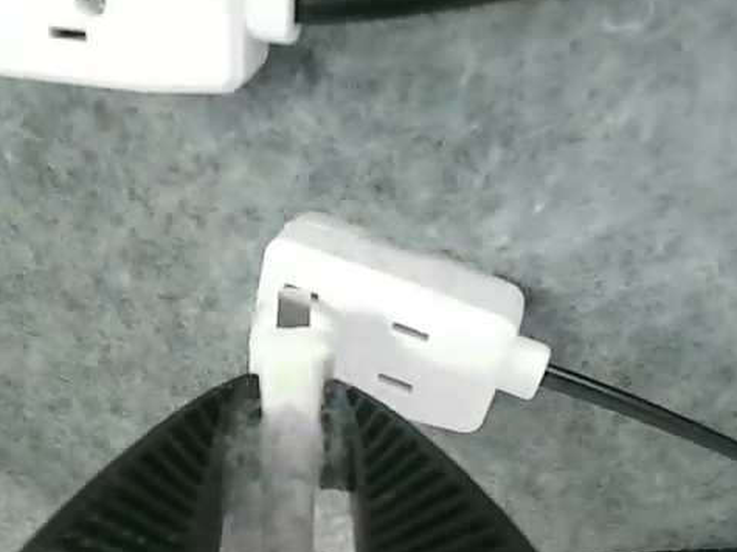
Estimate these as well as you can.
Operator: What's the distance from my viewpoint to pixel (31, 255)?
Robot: The z-distance from the camera to pixel (31, 255) is 6.9in.
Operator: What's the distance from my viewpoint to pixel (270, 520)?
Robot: The z-distance from the camera to pixel (270, 520) is 4.4in.
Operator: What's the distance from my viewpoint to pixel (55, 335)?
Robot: The z-distance from the camera to pixel (55, 335) is 7.4in.
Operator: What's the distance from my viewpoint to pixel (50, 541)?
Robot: The z-distance from the camera to pixel (50, 541) is 3.4in.
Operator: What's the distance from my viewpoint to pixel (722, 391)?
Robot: The z-distance from the camera to pixel (722, 391) is 5.9in.
